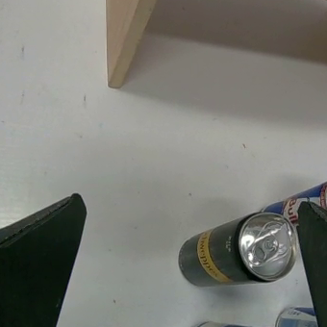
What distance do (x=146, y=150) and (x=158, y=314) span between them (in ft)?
0.590

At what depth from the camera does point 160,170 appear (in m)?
0.443

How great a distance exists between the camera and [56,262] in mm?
128

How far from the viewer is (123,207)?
41.6 cm

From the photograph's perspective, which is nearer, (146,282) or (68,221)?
(68,221)

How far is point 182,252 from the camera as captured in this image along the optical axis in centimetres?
40.6

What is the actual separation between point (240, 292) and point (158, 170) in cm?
16.9

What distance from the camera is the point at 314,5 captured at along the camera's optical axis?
62.5 centimetres

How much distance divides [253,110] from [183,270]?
0.241 m

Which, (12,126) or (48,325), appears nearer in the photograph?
(48,325)

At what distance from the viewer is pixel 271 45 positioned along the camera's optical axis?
56.2 centimetres

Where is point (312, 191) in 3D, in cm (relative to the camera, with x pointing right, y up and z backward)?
(14.9, -2.8, -36.5)

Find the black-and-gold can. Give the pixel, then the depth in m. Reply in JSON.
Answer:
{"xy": [234, 252], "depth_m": 0.289}

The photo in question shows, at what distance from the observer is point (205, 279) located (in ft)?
1.189

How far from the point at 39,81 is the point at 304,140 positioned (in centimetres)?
35.5

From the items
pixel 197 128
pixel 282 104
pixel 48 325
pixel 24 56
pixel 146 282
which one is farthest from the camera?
pixel 282 104

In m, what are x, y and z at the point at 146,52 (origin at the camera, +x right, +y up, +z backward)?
(-0.021, 0.143, -0.489)

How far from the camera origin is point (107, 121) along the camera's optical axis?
44.2 cm
